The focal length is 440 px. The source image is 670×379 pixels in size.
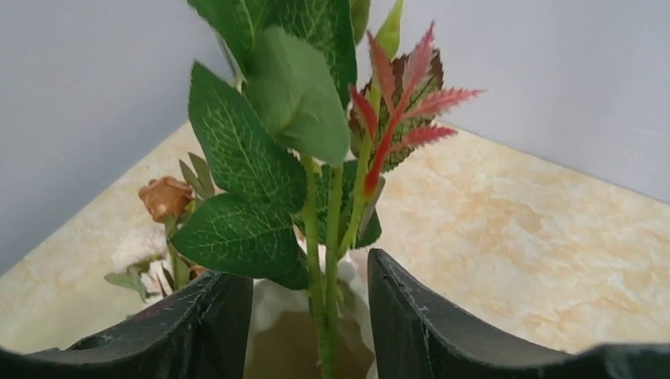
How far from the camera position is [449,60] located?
0.471m

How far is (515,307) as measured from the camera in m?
0.378

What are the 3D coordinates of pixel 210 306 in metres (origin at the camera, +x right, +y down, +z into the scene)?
(-0.027, 0.025, 0.093)

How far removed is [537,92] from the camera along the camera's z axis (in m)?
0.428

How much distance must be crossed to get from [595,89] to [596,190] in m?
0.106

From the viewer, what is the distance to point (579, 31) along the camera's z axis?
1.204 ft

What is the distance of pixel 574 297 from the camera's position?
0.375m

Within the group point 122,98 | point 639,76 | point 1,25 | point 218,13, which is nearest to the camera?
point 218,13

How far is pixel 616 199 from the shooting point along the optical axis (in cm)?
42.9

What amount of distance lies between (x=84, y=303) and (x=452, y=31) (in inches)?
18.90

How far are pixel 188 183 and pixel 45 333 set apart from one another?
23.6cm

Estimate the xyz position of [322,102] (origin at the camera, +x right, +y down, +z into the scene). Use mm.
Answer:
(-3, -19, 94)

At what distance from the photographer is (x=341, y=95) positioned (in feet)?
0.337

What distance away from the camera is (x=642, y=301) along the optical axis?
1.193 feet

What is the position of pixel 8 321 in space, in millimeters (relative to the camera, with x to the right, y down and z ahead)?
(-362, 146, 459)

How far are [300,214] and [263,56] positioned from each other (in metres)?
0.046

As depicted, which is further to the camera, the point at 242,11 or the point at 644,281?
the point at 644,281

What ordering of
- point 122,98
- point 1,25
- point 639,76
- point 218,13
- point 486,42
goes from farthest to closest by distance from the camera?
point 122,98 → point 1,25 → point 486,42 → point 639,76 → point 218,13

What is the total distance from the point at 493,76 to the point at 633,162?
0.500 feet

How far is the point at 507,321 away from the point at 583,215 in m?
0.137

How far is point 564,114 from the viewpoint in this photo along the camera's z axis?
1.401 feet

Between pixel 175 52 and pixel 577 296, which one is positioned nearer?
pixel 577 296
